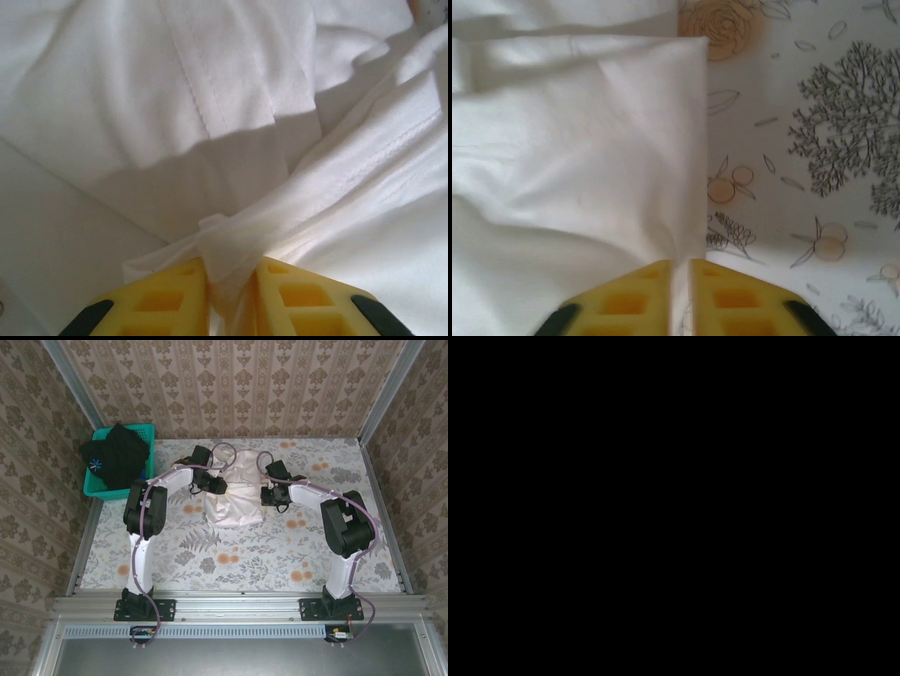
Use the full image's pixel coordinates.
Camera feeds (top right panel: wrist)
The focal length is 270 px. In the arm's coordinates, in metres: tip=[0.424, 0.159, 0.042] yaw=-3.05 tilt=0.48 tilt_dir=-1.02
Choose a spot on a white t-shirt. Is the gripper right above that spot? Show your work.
White t-shirt: at (592, 161)
Going straight down, the gripper lands at: (693, 251)
Offset right in the image ≈ -0.045 m
Offset up in the image ≈ 0.039 m
Image right, in the arm's axes = (cos(yaw), sin(yaw)) = (cos(-3.05), sin(-3.05)) = (-0.996, -0.091)
Image up, in the arm's axes = (-sin(yaw), cos(yaw)) = (0.091, -0.996)
Move = offset right × image right + offset up × image up = -0.045 × (-0.996, -0.091) + 0.039 × (0.091, -0.996) = (0.048, -0.035) m
Goal = tip + move = (0.424, 0.159) + (0.048, -0.035) = (0.472, 0.124) m
Length of the move = √(0.048² + (-0.035)²) = 0.059 m
Lined up (within 0.02 m)? 0.059 ≥ 0.02, so no
